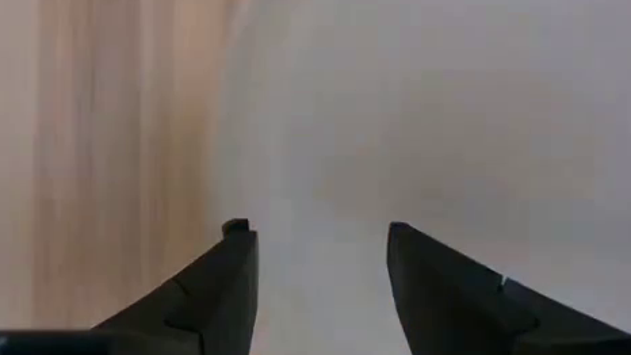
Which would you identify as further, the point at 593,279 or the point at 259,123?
the point at 593,279

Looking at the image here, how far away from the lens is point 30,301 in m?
0.114

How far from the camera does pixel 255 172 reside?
0.130 metres

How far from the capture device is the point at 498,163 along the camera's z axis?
15.6cm

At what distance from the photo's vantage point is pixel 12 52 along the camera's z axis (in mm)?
109

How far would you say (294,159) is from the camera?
0.134m

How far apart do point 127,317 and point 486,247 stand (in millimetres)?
128

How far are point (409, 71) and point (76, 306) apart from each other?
0.122m

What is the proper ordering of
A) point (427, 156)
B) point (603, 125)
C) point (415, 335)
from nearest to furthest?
1. point (415, 335)
2. point (427, 156)
3. point (603, 125)

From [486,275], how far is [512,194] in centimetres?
8.9

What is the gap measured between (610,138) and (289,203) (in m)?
0.126

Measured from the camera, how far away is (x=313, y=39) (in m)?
0.133

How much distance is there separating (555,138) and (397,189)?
65mm

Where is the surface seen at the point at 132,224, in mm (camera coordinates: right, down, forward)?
(-52, 13, 121)

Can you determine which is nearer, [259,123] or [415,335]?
[415,335]

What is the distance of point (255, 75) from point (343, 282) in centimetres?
6.9

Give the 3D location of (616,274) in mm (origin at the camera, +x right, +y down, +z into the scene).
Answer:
(115, 37, 175)

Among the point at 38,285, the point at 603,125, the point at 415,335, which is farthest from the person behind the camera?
the point at 603,125

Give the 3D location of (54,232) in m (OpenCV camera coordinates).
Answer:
(-0.071, 0.015, 0.115)

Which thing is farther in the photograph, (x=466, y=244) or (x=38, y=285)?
(x=466, y=244)

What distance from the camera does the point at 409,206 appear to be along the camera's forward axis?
14.6 centimetres

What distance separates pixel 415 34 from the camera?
0.470 ft

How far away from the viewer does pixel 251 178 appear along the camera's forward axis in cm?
13.0
